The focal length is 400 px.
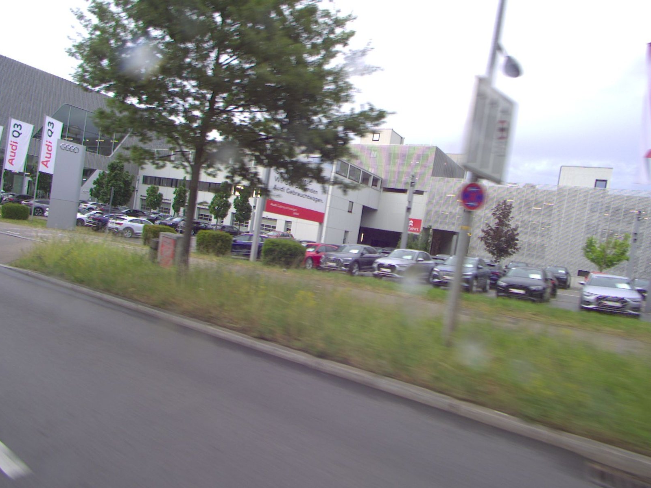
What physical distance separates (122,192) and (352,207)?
105 ft

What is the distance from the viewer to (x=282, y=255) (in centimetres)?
1643

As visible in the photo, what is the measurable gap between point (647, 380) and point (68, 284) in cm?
1044

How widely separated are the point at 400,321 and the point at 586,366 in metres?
2.72

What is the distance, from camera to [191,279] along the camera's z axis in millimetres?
9279

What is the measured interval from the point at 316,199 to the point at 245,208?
24.0 m

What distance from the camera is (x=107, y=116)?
9.77 meters

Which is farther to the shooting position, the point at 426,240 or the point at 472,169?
the point at 426,240

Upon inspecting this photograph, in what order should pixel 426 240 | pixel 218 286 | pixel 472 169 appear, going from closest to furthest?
pixel 472 169 → pixel 218 286 → pixel 426 240

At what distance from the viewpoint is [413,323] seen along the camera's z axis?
6236 mm

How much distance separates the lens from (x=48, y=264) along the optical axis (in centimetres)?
1033

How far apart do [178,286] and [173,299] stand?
1.11ft

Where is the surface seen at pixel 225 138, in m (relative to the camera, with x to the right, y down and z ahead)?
(-2.15, -2.17, 8.81)

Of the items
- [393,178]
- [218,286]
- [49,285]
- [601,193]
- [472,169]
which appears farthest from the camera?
[393,178]

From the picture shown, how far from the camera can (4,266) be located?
1082cm

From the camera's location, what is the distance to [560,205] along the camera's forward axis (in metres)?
51.1

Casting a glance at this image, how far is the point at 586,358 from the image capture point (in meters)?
5.31

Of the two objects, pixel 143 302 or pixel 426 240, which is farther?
pixel 426 240

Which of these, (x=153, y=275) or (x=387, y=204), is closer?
(x=153, y=275)

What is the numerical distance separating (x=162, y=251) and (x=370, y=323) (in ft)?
24.7

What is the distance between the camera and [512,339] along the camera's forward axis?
20.2ft

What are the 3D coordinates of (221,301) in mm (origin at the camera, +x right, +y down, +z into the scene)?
(-1909, 1037, 7489)

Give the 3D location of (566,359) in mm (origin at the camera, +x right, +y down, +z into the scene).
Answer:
(3178, 1462, 5124)
